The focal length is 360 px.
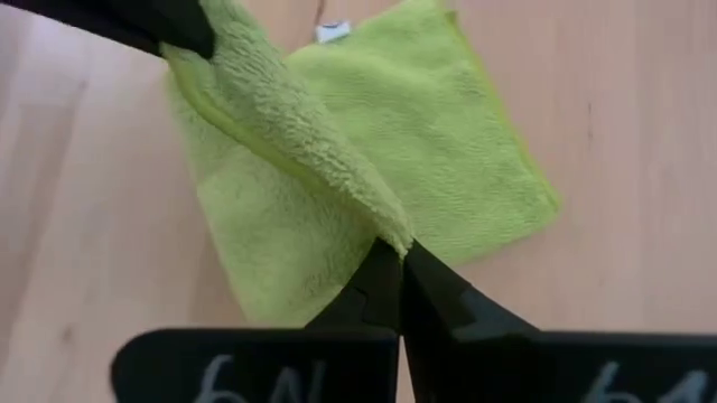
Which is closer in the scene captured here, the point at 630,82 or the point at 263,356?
the point at 263,356

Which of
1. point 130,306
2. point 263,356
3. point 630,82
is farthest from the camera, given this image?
point 630,82

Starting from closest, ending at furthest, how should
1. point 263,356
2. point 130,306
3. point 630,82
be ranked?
point 263,356 < point 130,306 < point 630,82

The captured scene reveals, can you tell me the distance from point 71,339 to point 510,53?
0.967 feet

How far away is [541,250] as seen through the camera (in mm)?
195

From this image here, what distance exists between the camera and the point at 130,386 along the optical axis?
0.117ft

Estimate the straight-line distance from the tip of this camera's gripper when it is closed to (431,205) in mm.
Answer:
92

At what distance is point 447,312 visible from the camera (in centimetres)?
6.6

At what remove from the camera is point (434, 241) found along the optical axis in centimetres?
19.3

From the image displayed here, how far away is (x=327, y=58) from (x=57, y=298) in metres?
0.197

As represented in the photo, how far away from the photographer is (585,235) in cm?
19.7

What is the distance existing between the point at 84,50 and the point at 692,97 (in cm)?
37.0

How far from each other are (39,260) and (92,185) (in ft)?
0.158

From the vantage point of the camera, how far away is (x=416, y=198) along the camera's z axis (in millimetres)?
196

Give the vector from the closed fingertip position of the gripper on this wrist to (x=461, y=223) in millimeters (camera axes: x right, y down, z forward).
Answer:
(44, -8, 85)

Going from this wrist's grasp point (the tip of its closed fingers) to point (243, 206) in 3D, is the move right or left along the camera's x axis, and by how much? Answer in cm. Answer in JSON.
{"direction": "left", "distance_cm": 6.4}

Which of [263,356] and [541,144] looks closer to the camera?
[263,356]

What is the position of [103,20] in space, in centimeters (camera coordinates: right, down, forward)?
(-7.4, -5.2, 10.4)

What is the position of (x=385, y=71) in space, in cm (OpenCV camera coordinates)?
(1.5, -7.5, 20.7)

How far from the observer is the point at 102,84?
0.722ft

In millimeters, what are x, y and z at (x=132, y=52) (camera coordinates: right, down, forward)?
(-141, -94, 225)

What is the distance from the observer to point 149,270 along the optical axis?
0.196m

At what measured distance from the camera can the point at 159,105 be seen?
21.6 centimetres

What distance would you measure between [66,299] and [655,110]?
0.348 m

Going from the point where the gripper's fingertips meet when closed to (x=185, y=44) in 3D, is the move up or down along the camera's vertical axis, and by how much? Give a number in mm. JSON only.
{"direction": "up", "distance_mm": 69}

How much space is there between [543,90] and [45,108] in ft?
0.983

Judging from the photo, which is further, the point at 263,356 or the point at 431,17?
the point at 431,17
